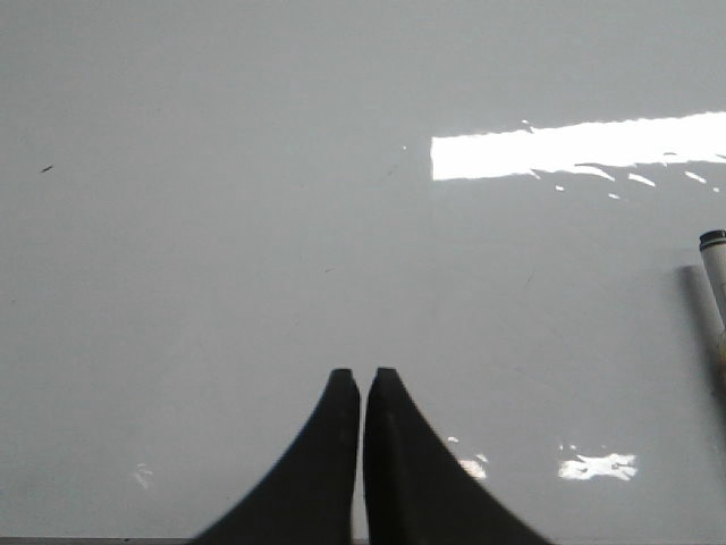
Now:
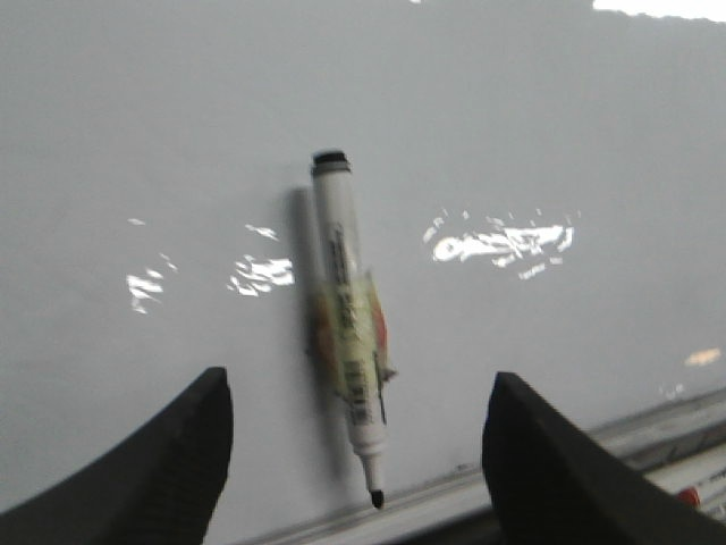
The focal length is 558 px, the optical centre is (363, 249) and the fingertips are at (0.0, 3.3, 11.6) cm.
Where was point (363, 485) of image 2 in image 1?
out of view
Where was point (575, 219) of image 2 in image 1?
out of view
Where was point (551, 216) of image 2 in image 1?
out of view
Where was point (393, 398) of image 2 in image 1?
out of view
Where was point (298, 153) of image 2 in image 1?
[683, 242]
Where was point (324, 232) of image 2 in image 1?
[720, 290]
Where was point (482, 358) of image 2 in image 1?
out of view
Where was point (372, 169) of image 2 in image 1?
out of view
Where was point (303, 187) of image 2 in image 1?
[690, 265]
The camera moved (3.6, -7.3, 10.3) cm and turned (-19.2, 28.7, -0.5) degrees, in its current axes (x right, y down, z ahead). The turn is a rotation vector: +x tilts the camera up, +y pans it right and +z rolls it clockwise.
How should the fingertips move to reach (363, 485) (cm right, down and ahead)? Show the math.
Same point in image 1: out of view, so can't triangulate
Depth by eye: about 22.5 cm
Right of the camera = (x - centre x) * depth / focal length = (363 - 363) * 22.5 / 558 = 0.0 cm
Down from the camera = (y - centre y) * depth / focal length = (485 - 249) * 22.5 / 558 = 9.5 cm
From the fingertips = (right, down, depth) - fingertips = (0.0, 9.5, 22.5) - (0.0, 3.3, 11.6) = (0.0, 6.2, 10.9) cm
Between the fingers? no
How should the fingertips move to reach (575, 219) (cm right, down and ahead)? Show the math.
Same point in image 1: out of view, so can't triangulate
Depth by eye: about 28.2 cm
Right of the camera = (x - centre x) * depth / focal length = (575 - 363) * 28.2 / 558 = 10.7 cm
Down from the camera = (y - centre y) * depth / focal length = (219 - 249) * 28.2 / 558 = -1.5 cm
From the fingertips = (right, down, depth) - fingertips = (10.7, -1.5, 28.2) - (0.0, 3.3, 11.6) = (10.7, -4.8, 16.6) cm
Between the fingers? no
